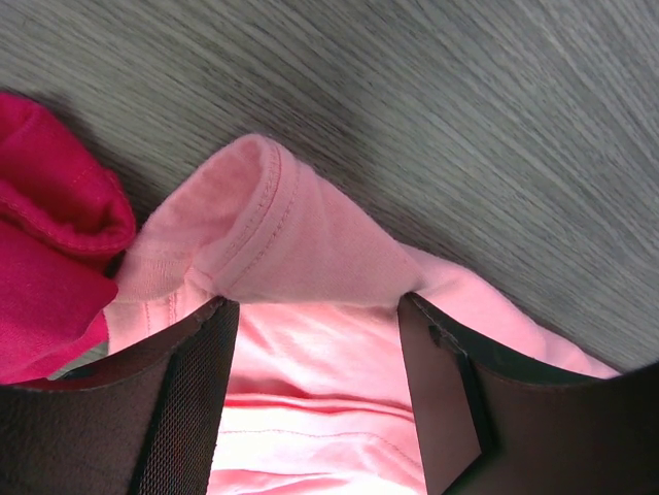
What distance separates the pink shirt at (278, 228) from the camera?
122 millimetres
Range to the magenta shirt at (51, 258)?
103 millimetres
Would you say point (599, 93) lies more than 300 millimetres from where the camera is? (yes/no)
No
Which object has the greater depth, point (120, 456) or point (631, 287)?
Point (631, 287)
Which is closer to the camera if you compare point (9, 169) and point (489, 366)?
Point (489, 366)
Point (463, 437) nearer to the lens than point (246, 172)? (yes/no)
Yes
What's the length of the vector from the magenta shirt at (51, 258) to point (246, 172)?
55 millimetres
